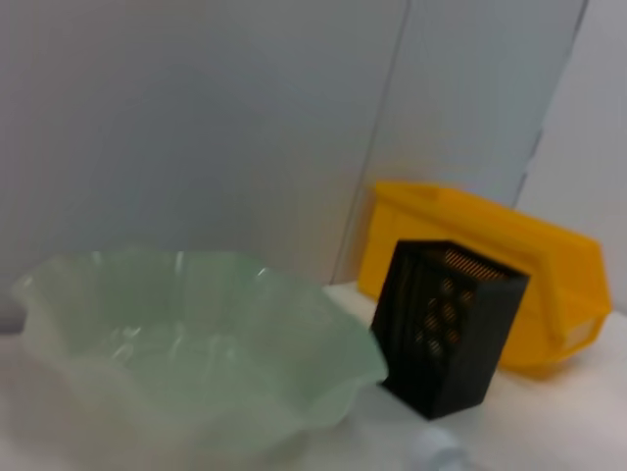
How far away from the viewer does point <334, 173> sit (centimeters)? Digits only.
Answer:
57.1
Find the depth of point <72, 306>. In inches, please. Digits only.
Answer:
14.6
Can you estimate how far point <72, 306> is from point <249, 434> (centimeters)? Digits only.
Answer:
13.8
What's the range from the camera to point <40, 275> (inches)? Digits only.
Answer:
14.0
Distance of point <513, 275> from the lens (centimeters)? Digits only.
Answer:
43.9
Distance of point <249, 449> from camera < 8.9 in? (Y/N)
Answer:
N.
